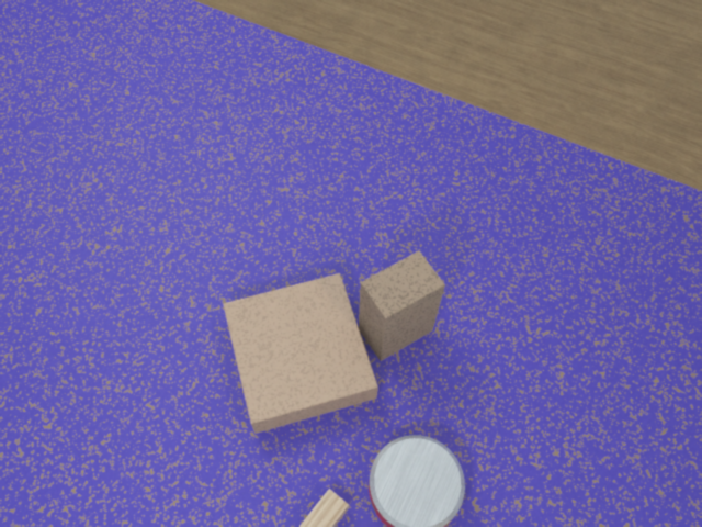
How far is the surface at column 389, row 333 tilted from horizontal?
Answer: About 90 degrees
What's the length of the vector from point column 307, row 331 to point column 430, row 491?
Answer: About 0.190 metres
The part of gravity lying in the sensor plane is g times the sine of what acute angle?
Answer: About 29 degrees
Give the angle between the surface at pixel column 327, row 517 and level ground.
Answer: About 0 degrees
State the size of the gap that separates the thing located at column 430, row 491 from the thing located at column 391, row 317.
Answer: About 0.087 metres
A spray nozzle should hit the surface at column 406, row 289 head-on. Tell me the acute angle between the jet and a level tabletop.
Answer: About 90 degrees
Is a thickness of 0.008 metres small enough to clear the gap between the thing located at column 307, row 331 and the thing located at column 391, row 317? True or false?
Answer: False
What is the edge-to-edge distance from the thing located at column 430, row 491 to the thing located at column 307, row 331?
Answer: About 0.051 metres
